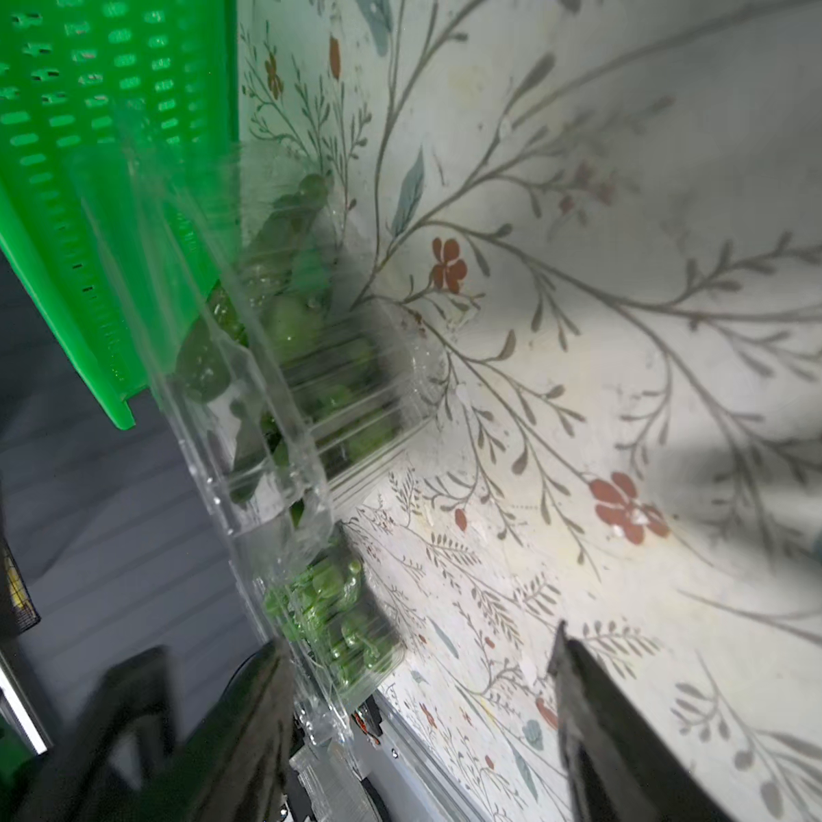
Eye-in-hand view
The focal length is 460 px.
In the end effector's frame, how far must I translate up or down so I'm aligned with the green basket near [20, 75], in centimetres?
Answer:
10.9 cm up.
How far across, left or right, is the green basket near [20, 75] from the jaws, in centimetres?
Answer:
12.7 cm to the left.
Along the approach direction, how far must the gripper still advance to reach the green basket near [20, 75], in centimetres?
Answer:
10.6 cm.
